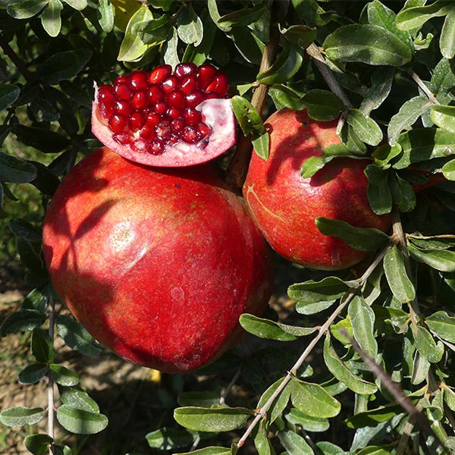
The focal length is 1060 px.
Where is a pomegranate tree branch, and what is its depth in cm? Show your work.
Position in the image: (311, 346)
Edge pixels: (236, 444), (390, 243)
Span in pixels = sqrt((390 - 236)^2 + (444 - 243)^2) = 253 px
Actual span ≈ 11.9 cm
Depth = focal length * actual span / span in pixels = 1060 * 11.9 / 253 = 49.9 cm
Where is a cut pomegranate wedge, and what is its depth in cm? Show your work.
Position in the image: (166, 116)
Edge pixels: (92, 117), (233, 113)
Span in pixels = sqrt((233 - 92)^2 + (117 - 113)^2) = 141 px
Actual span ≈ 7.0 cm
Depth = focal length * actual span / span in pixels = 1060 * 7.0 / 141 = 52.6 cm
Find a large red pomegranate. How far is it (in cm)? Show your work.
Position in the image: (155, 260)
Edge pixels: (59, 189), (239, 326)
Span in pixels = sqrt((239 - 59)^2 + (326 - 189)^2) = 226 px
Actual span ≈ 11.1 cm
Depth = focal length * actual span / span in pixels = 1060 * 11.1 / 226 = 52.1 cm
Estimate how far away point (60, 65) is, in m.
0.576
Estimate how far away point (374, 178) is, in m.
0.484
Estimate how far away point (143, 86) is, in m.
0.528
